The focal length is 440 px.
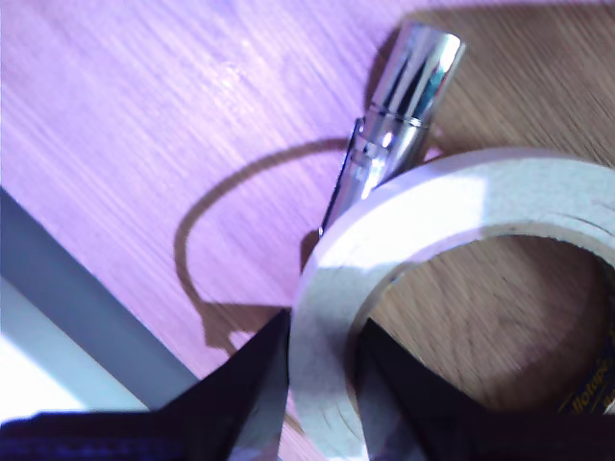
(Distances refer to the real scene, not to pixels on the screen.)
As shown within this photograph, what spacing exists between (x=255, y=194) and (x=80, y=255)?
69 millimetres

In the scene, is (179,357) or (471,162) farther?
(179,357)

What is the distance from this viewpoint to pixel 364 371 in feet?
0.350

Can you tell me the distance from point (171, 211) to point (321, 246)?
0.059 meters

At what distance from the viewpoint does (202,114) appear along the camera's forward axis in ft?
0.439

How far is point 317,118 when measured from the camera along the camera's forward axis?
0.426ft

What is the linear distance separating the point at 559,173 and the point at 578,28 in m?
0.045

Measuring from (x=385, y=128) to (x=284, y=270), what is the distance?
0.059 m

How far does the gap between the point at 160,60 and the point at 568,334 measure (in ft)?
0.500

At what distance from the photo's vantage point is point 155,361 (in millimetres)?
167

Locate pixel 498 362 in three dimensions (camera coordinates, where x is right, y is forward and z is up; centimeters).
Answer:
(6.2, 14.7, -4.4)

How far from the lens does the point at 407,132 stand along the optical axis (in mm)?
114

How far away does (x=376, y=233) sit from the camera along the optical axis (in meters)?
0.105

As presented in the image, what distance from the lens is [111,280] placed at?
15.7 centimetres

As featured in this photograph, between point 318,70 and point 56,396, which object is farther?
point 56,396

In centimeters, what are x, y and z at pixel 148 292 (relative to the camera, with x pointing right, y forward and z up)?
(-5.9, 15.7, -2.2)

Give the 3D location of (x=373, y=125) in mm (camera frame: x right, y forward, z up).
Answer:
(16, 117, 28)

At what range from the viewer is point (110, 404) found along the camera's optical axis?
180 mm

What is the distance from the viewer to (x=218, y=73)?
129 mm

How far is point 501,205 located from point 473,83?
4.0 centimetres

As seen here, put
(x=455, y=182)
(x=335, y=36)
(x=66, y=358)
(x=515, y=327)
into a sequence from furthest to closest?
(x=66, y=358)
(x=515, y=327)
(x=335, y=36)
(x=455, y=182)

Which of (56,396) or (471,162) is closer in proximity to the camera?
(471,162)

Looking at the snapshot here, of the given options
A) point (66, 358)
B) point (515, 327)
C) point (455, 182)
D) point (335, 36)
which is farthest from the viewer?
point (66, 358)
